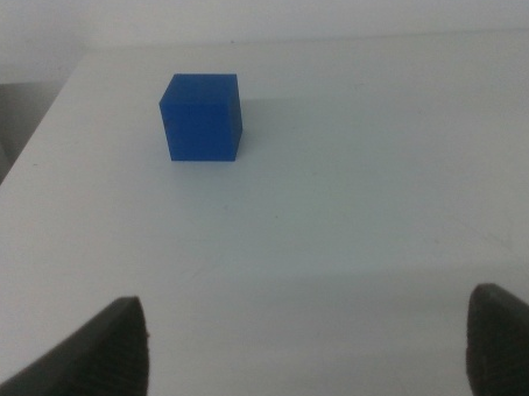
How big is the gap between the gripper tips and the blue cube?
~10.8in.
